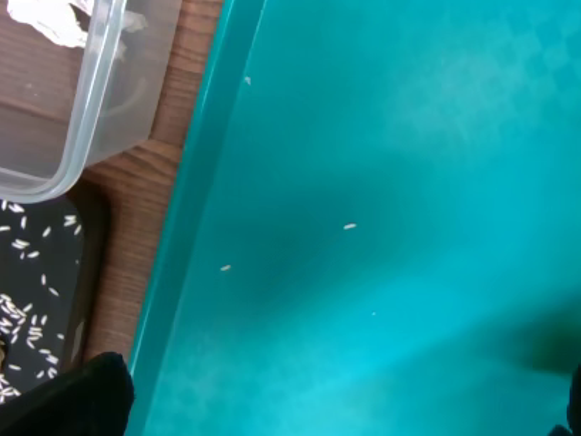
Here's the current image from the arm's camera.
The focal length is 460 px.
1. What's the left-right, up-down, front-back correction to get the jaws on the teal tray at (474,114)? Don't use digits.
seven centimetres to the right, one centimetre up, eighteen centimetres forward
